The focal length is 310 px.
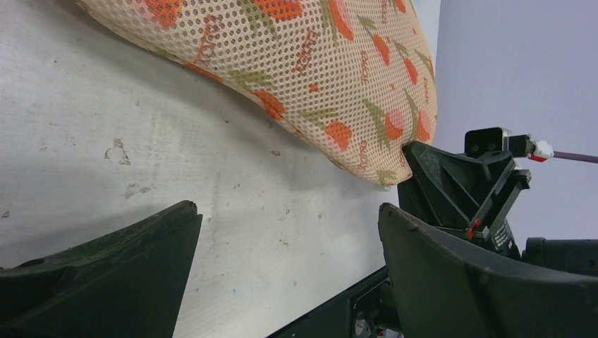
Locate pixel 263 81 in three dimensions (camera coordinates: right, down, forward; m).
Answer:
(-0.018, -0.048, 0.159)

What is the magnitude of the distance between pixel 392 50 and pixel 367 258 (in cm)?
28.7

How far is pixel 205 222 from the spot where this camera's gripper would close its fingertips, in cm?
7.5

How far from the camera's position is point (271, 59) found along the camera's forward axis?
153 mm

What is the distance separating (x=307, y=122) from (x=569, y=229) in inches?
24.82

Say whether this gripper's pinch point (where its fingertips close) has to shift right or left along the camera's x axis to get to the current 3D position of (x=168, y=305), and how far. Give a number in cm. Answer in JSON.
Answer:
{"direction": "left", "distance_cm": 4.3}

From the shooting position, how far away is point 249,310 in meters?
0.237

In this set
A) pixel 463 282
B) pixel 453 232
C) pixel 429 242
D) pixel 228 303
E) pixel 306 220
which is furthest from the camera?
pixel 306 220

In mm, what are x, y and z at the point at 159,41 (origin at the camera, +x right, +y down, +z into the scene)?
(-60, -57, 132)

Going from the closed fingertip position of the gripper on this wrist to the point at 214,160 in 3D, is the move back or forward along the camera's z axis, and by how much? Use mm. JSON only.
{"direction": "forward", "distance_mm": 50}

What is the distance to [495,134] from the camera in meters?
0.322

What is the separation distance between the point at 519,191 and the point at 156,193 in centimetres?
30.0

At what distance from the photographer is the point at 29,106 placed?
123mm

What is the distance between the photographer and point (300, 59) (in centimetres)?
16.1

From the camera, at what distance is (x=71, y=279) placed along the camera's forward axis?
66 mm

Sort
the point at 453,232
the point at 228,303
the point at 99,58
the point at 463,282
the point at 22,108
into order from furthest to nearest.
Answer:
1. the point at 453,232
2. the point at 228,303
3. the point at 99,58
4. the point at 22,108
5. the point at 463,282

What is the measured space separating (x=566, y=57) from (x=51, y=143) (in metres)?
0.774

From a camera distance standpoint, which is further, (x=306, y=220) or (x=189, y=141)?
(x=306, y=220)

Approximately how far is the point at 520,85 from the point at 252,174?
2.074 feet

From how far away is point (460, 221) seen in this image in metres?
0.240

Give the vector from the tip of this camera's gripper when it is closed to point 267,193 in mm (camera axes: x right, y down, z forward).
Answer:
(-19, 0, 95)

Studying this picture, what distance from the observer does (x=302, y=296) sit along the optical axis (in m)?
0.296

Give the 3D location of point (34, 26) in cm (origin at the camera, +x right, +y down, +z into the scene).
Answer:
(-10.6, -5.9, 12.2)

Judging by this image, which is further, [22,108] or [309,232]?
[309,232]

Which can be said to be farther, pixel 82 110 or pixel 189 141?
pixel 189 141

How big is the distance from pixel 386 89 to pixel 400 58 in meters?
0.039

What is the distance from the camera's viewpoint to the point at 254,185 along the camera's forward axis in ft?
0.761
